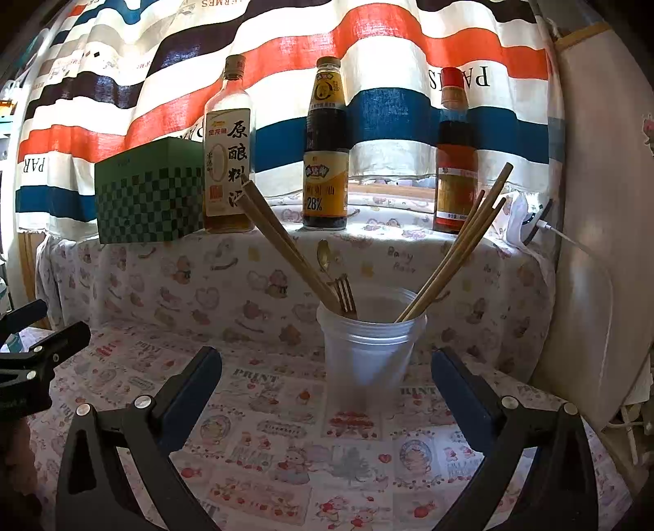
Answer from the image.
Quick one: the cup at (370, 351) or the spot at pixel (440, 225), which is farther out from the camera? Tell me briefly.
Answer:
Probably the spot at pixel (440, 225).
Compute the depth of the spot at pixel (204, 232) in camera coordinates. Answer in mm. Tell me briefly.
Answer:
It's roughly 301 millimetres from the lens.
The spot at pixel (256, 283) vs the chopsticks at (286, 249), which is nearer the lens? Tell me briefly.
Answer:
The chopsticks at (286, 249) is in front.
